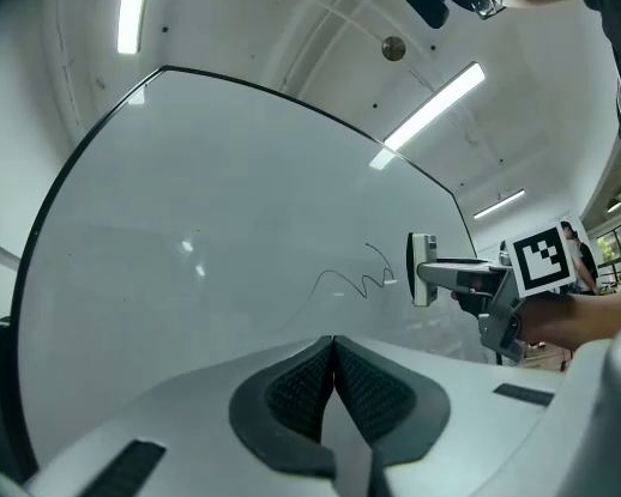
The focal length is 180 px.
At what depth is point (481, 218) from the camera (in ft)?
10.21

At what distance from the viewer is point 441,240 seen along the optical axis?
487 millimetres

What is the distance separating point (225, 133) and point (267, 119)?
4.45 inches

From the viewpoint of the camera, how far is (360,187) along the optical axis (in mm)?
384

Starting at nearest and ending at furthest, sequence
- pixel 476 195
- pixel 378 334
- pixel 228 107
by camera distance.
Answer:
pixel 378 334
pixel 228 107
pixel 476 195

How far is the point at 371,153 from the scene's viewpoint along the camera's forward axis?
0.48 meters

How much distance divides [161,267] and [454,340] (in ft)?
1.95

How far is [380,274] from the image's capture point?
308 millimetres

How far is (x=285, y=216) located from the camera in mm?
270

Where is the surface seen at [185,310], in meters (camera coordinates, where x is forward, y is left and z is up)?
(0.170, 0.135, -0.066)

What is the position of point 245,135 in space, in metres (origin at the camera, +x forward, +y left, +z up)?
(0.298, 0.124, 0.208)

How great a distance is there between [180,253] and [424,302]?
33.6 cm

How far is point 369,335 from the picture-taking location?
25.1cm

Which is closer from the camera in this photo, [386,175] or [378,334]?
[378,334]

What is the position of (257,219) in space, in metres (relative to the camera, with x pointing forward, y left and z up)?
(0.247, 0.074, 0.040)

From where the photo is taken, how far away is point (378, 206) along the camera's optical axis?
1.267 ft

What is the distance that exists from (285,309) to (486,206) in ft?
15.29

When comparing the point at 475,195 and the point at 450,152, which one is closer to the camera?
the point at 450,152

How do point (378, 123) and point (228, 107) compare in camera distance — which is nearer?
point (228, 107)

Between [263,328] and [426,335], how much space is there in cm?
31.9

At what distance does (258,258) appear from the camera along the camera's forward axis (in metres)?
0.23

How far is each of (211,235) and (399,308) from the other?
32.4 cm

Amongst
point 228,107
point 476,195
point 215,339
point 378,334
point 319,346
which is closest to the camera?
point 319,346
